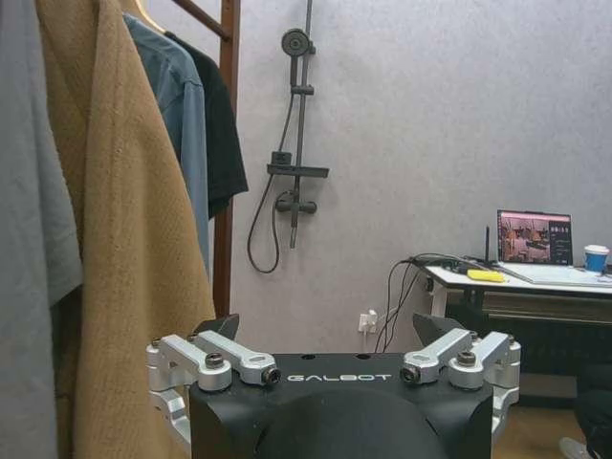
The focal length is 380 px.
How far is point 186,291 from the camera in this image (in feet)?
1.291

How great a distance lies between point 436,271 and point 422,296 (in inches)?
14.42

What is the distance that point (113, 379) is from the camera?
1.057ft

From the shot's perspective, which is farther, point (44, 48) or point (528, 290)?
point (528, 290)

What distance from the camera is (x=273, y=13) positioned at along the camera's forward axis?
5.701 feet

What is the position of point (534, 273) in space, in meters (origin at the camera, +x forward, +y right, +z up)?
(1.502, 0.905, -0.157)

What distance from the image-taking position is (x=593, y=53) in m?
1.754

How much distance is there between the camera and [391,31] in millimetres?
1745

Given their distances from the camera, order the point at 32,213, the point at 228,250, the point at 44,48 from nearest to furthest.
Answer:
the point at 32,213 → the point at 44,48 → the point at 228,250

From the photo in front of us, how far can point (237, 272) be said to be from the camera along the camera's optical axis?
1.870 m

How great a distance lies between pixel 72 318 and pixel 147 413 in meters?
0.113

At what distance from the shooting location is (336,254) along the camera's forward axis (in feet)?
6.108

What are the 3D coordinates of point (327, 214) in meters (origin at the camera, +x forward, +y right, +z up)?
(1.840, 0.092, 0.094)

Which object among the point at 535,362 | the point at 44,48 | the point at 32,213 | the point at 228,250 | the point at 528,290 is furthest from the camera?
the point at 535,362

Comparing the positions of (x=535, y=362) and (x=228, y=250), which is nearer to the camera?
(x=228, y=250)

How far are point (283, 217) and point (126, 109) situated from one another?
1484 mm

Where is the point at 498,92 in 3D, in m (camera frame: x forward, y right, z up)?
(1.774, 0.901, 0.672)

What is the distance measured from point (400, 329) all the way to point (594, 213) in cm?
111.0

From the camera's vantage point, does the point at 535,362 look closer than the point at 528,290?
No

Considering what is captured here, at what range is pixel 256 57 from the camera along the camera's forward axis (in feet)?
5.773

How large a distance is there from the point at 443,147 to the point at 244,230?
1041mm

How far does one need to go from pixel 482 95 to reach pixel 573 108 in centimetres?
44.2

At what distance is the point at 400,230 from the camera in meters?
1.849
